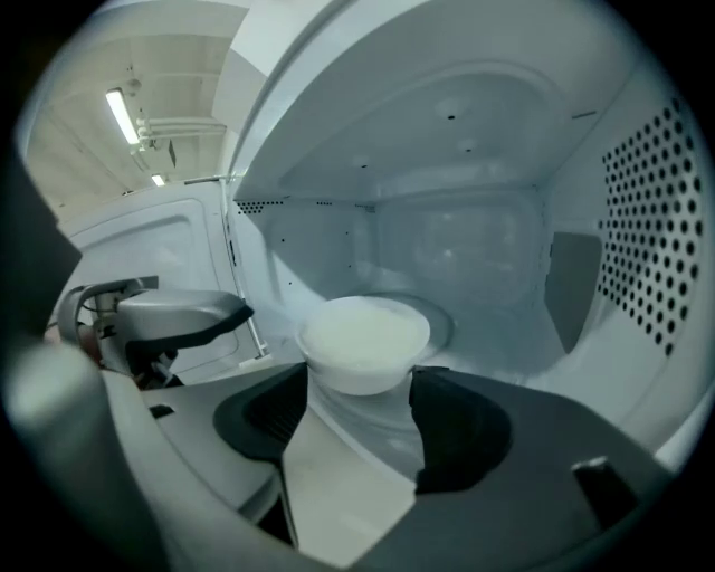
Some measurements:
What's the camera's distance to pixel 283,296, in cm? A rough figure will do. Pixel 283,296 sits about 22 cm away.
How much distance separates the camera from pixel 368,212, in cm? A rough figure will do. It's 31 cm away.
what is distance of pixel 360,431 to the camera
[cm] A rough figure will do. It's 9 cm away.
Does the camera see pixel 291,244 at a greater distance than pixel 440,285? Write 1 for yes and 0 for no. 0
